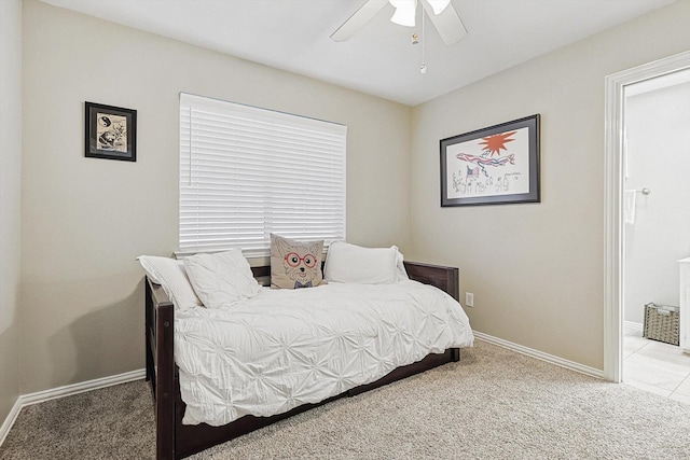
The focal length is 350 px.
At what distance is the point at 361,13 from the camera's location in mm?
1802

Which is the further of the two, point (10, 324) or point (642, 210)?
point (642, 210)

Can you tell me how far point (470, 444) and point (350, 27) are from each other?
7.29 feet

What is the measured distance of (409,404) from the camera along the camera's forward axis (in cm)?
203

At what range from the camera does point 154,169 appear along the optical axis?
2.46 metres

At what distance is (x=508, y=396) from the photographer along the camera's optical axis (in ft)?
6.95

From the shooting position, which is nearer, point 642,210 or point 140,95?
point 140,95

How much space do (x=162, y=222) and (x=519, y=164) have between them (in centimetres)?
279

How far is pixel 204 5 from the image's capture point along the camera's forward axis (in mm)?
2113

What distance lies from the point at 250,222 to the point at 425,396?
182 centimetres

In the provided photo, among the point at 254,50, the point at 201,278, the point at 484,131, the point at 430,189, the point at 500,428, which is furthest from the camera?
the point at 430,189

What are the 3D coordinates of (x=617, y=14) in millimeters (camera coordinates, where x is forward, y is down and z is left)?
(2174, -1336, -1686)

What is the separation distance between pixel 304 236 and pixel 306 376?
1556 mm

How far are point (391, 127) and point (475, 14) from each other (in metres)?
1.63

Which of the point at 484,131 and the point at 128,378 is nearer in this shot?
the point at 128,378

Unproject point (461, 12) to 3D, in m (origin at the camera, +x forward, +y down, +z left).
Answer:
(2.14, -1.33, -0.71)

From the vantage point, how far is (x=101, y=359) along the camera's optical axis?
2.29 meters

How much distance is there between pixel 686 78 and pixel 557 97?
1357 millimetres

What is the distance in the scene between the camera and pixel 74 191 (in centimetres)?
218

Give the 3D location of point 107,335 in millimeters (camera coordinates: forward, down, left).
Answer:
(2303, 693, 1560)

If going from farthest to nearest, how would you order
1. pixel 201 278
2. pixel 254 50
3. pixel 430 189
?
pixel 430 189, pixel 254 50, pixel 201 278

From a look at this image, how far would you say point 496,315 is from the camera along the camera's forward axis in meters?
3.08

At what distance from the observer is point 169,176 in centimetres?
251
